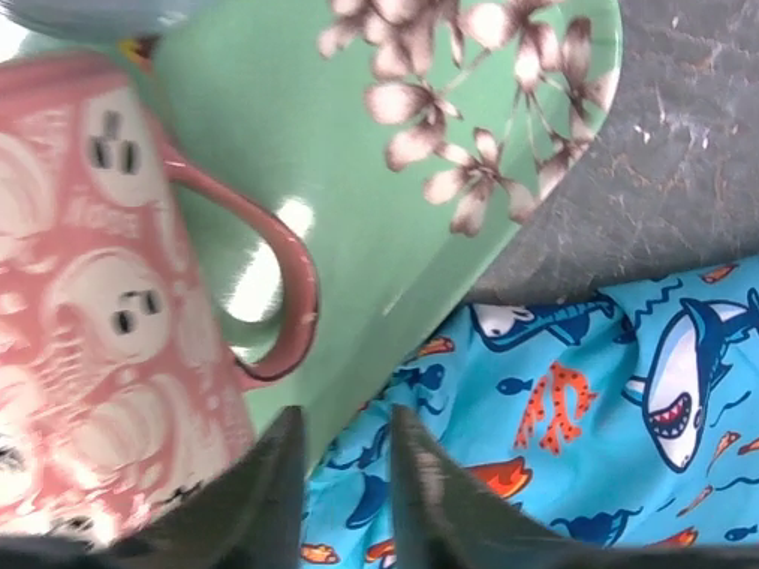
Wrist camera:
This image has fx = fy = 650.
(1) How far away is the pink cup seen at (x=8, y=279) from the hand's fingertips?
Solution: 7.6cm.
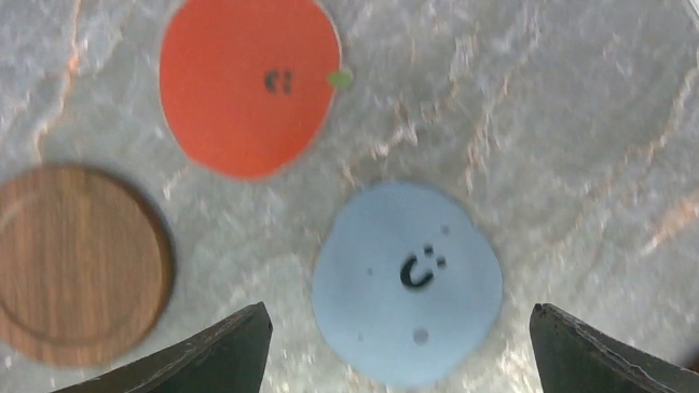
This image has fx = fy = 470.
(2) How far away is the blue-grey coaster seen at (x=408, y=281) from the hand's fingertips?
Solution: 5.7cm.
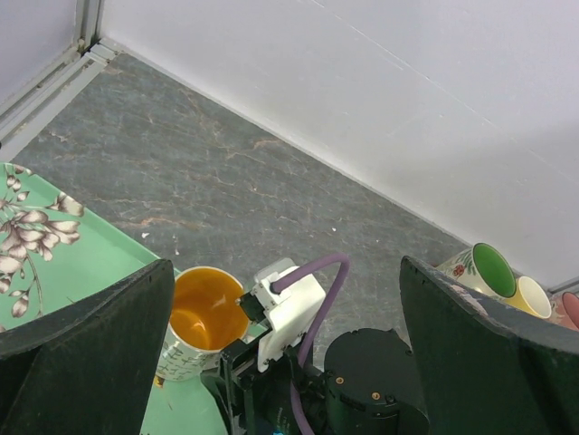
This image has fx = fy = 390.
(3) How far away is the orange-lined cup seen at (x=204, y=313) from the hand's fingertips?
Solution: 34.3cm.
